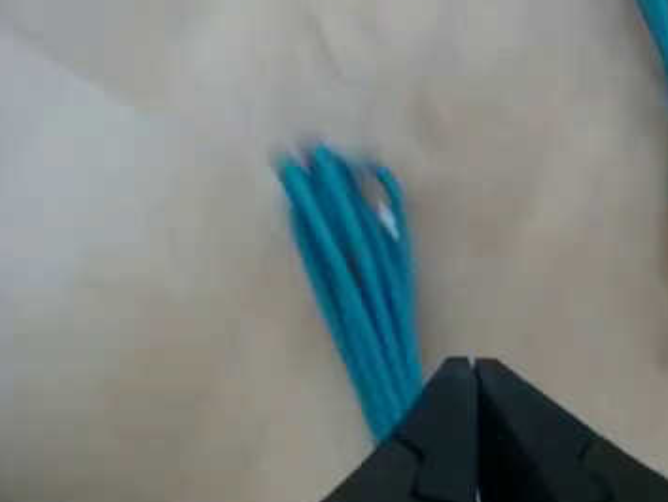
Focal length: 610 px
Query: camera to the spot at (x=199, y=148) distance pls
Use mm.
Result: 158
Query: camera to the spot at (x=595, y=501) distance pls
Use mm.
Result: 56
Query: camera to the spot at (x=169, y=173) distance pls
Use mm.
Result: 160
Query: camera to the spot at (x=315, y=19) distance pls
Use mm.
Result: 151
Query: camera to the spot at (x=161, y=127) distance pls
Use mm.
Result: 159
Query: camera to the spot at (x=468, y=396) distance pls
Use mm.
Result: 86
